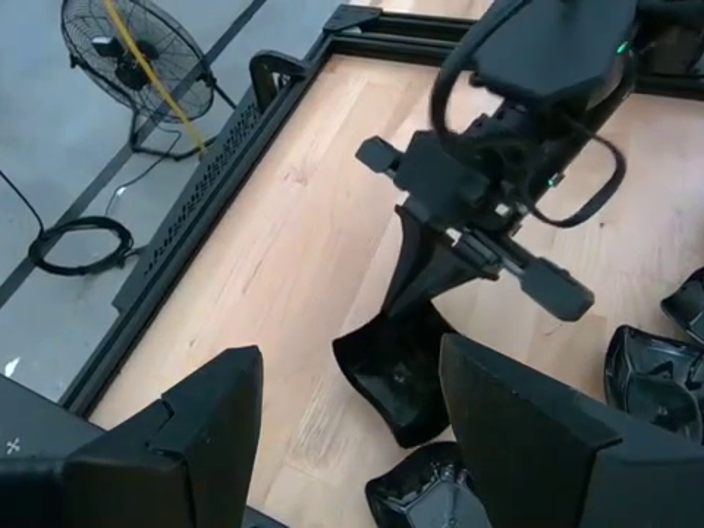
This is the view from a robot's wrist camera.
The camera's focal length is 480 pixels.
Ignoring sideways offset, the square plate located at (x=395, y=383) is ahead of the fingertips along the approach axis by 19.7 centimeters.
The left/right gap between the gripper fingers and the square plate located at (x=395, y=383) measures 5.6 centimeters to the right.
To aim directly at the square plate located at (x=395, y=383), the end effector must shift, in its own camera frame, down.
